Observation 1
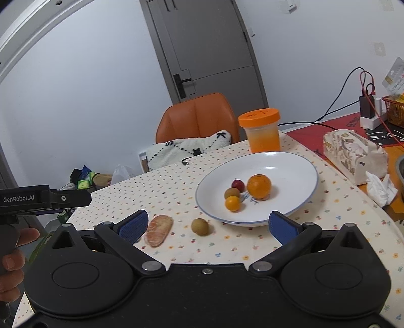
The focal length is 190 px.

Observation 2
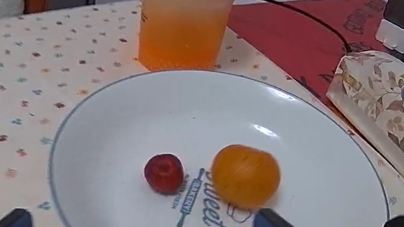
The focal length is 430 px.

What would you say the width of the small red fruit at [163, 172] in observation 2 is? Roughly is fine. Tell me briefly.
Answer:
Around 24 mm, I'd say.
